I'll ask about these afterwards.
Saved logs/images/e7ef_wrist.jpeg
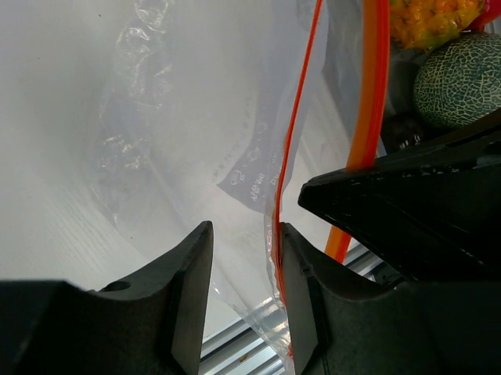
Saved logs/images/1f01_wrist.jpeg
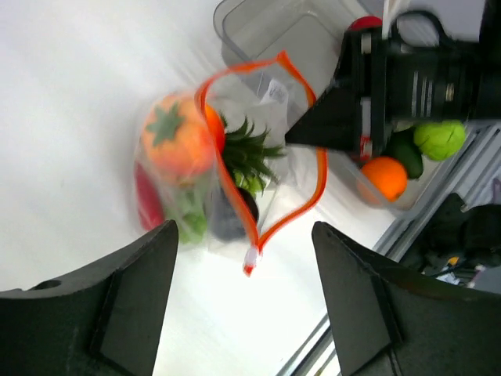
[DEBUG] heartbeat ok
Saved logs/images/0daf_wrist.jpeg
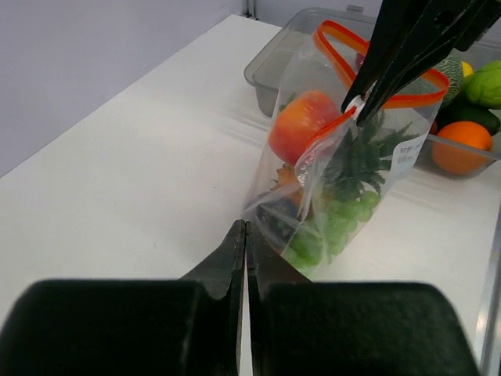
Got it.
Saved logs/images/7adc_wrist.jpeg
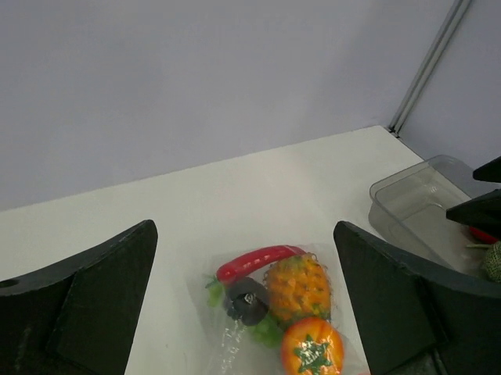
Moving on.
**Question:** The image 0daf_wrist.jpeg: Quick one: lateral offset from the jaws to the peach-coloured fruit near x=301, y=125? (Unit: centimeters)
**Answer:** 5.0 cm right.

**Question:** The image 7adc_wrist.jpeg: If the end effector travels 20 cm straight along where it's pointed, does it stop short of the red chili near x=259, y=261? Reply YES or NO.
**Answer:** NO.

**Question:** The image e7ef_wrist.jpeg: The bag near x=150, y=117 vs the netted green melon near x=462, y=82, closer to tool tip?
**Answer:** The bag.

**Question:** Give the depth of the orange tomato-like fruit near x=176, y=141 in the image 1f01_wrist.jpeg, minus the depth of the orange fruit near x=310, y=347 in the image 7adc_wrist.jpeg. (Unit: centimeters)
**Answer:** -9.5 cm.

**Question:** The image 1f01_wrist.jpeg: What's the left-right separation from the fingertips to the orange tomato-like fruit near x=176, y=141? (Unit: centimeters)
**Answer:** 6.7 cm left.

